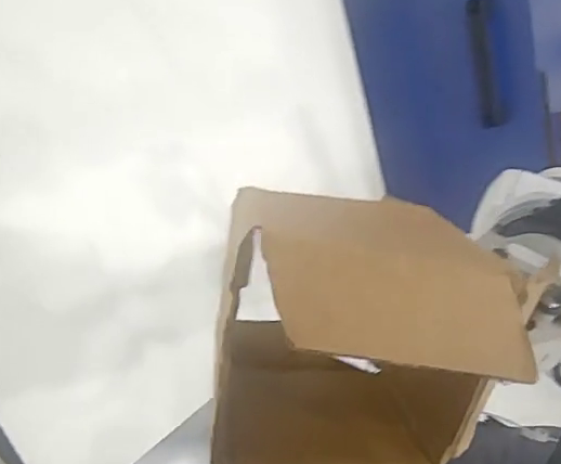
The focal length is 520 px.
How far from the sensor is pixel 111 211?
0.400 metres

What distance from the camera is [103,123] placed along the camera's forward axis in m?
0.407

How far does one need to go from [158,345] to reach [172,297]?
0.041 meters

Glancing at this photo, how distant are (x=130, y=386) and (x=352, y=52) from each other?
18.55 inches

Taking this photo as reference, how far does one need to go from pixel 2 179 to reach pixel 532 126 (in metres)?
0.563

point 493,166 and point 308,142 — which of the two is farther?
point 493,166

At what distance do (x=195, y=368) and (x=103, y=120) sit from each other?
202 millimetres

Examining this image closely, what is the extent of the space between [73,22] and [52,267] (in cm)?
16.9

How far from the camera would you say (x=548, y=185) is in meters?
0.391

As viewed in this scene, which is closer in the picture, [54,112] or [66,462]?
[66,462]

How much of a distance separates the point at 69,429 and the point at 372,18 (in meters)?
0.589

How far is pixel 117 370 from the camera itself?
0.383m

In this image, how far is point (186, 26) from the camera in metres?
0.479

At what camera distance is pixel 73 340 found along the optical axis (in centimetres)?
36.2

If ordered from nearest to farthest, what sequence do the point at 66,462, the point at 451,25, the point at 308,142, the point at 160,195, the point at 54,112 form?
the point at 66,462 → the point at 54,112 → the point at 160,195 → the point at 308,142 → the point at 451,25

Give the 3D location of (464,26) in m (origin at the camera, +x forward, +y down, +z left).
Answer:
(0.648, -0.232, -0.211)

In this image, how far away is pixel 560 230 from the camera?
0.315 meters

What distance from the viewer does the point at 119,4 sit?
431 millimetres

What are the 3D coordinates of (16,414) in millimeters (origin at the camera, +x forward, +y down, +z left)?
(324, 115, 172)

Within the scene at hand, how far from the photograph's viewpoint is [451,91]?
2.198ft

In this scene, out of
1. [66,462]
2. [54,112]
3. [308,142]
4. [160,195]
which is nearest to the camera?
[66,462]

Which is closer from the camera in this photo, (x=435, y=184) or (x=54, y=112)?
(x=54, y=112)

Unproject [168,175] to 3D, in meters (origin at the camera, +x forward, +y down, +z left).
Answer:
(0.443, -0.044, 0.089)
